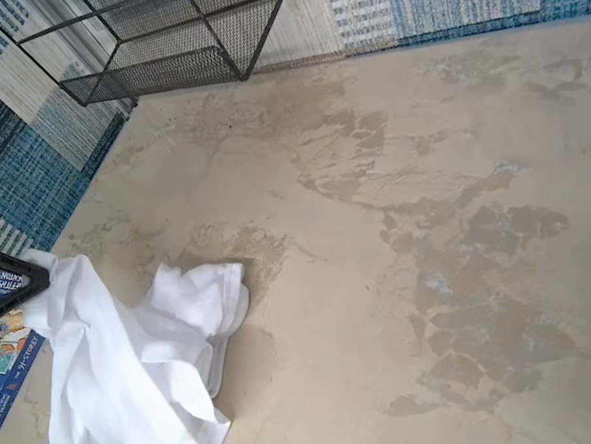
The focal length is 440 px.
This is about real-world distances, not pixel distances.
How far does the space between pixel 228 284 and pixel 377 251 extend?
0.453 ft

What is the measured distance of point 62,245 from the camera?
63.2cm

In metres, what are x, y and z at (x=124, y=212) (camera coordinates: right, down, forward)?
(-0.242, -0.011, 0.601)

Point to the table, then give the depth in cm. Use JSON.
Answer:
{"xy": [346, 420], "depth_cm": 31.5}

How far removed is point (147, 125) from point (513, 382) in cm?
61.0

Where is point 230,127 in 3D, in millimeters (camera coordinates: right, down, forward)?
(-89, -112, 589)

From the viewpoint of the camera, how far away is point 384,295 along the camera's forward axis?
14.11 inches

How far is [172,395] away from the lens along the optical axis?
0.326m

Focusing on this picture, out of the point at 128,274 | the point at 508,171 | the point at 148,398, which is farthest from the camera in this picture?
the point at 128,274

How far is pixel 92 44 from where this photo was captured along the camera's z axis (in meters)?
0.744

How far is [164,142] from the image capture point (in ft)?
2.142

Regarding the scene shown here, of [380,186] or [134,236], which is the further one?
[134,236]

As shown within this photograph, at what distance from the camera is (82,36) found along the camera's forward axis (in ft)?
2.403

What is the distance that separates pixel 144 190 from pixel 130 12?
24.1 cm

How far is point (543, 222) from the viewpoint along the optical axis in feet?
1.115

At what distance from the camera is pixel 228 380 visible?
14.75 inches

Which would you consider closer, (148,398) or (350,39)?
(148,398)

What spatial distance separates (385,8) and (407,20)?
26 millimetres
